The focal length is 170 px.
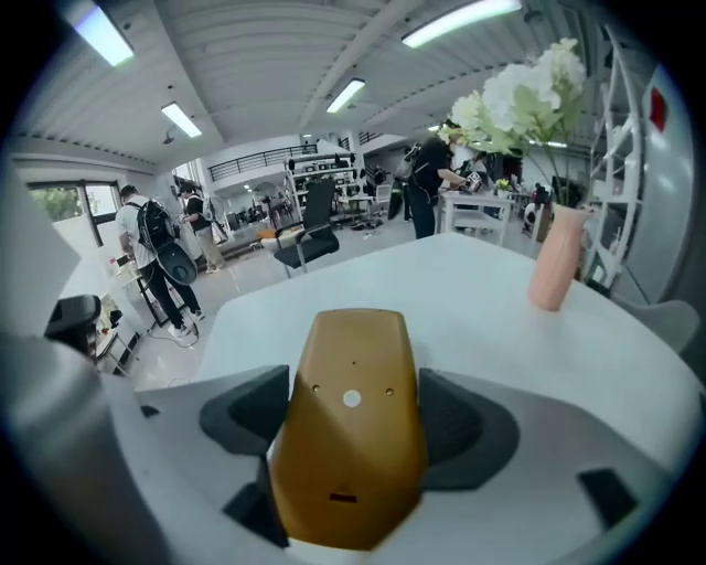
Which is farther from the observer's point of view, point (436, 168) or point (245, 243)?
point (245, 243)

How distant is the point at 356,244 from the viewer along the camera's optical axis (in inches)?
109.15

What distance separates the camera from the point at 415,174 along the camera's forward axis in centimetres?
130.8

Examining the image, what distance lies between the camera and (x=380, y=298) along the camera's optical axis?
228 millimetres

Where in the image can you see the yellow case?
[351, 432]

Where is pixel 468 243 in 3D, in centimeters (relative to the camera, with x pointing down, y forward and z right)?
(-10.6, 36.3, 28.4)

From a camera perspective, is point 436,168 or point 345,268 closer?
point 345,268

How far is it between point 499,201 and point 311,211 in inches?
65.32

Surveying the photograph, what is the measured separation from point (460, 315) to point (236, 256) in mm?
4383

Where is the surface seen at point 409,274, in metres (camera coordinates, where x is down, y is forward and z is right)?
(-0.019, 0.272, 0.093)

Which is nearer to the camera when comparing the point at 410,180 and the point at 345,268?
the point at 345,268

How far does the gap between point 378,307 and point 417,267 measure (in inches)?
4.99

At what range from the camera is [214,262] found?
287.2cm

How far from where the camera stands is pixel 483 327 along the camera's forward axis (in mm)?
155

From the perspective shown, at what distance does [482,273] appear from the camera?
24.3cm

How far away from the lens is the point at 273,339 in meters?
0.189

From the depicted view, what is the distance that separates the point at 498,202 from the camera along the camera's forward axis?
3.333ft

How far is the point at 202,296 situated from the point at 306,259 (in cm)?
210.3
